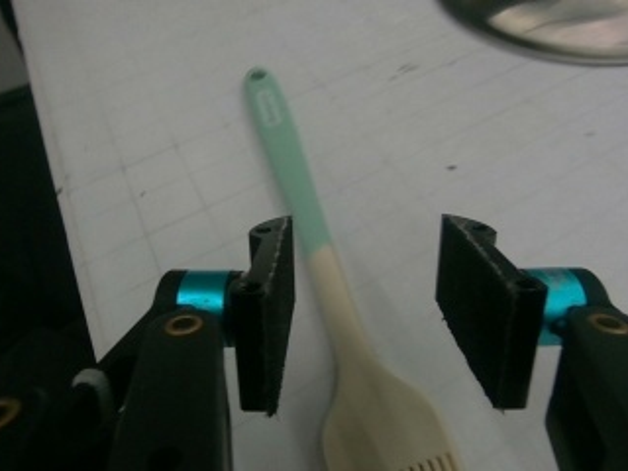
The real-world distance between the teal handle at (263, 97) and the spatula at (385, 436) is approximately 15 cm.
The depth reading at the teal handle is 20 cm.
